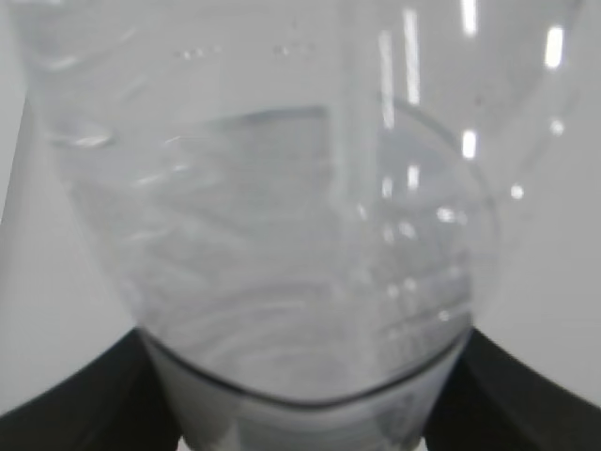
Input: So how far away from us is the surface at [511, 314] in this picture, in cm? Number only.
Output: 30.9
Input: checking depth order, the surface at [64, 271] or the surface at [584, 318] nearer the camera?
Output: surface at [584, 318]
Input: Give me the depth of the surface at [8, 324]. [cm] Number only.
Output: 35.0
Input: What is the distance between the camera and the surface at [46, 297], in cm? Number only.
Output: 35.2
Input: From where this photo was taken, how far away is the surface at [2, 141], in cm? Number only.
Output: 36.8
